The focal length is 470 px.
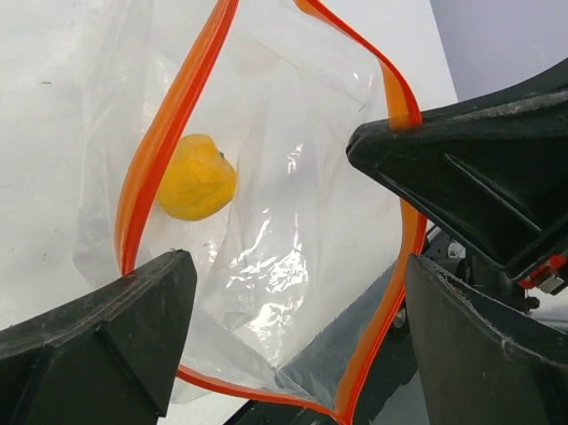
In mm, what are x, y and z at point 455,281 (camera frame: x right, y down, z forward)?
(42, 17, 112)

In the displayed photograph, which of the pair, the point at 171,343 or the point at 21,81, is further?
the point at 21,81

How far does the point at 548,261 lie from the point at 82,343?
0.168 meters

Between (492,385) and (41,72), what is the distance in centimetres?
34.9

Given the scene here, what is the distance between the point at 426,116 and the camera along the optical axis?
0.596ft

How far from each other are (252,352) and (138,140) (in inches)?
8.18

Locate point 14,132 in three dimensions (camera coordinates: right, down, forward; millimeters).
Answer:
(-176, -52, 315)

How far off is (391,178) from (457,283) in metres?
0.081

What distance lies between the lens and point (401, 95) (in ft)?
0.583

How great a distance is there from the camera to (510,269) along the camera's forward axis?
18.2 centimetres

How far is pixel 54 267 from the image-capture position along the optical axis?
0.326 m

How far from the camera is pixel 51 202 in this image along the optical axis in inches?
12.89

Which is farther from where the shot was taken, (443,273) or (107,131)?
(107,131)

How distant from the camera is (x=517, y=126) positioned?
0.162 meters

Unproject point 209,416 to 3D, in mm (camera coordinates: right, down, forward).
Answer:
(-62, 173, 399)

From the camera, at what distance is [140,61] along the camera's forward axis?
380mm

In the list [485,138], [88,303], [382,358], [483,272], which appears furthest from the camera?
[382,358]

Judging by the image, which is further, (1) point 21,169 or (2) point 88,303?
(1) point 21,169

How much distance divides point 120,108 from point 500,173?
290mm

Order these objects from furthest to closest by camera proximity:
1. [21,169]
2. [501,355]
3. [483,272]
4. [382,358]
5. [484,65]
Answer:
[484,65], [382,358], [483,272], [21,169], [501,355]

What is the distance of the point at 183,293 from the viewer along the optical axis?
140mm

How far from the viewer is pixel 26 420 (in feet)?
0.222

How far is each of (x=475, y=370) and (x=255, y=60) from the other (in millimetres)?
409
